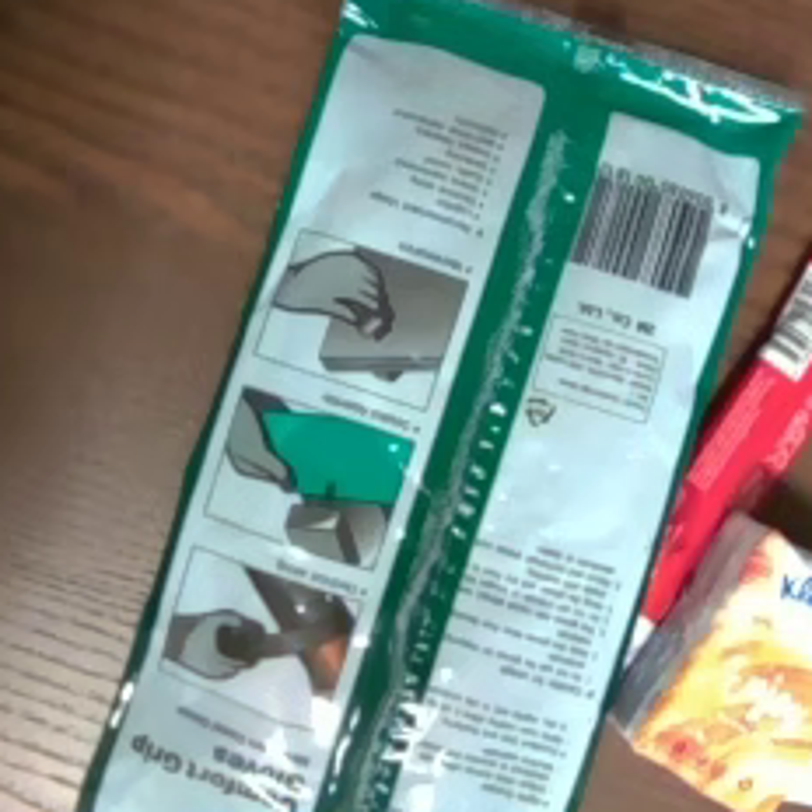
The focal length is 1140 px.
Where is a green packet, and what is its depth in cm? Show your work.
Position in the image: (456, 453)
Endpoints: (199, 442), (641, 589)
Span in pixels = sqrt((641 - 199)^2 + (589 - 442)^2) = 466 px
Real span ≈ 13.2 cm
Depth = focal length * real span / span in pixels = 1140 * 13.2 / 466 = 32.3 cm
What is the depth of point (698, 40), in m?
0.350
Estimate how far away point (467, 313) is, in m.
0.324
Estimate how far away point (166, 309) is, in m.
0.335
